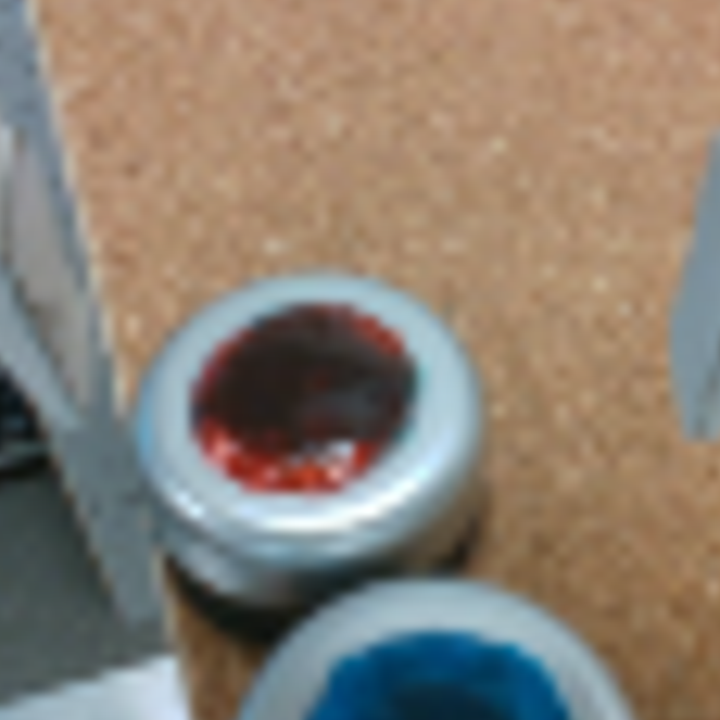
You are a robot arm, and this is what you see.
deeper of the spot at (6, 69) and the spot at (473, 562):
the spot at (6, 69)
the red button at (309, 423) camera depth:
10 inches
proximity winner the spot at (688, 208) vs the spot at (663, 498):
the spot at (663, 498)
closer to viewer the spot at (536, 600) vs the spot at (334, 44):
the spot at (536, 600)
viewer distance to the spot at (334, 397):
10 inches
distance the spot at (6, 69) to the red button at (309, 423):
36 inches
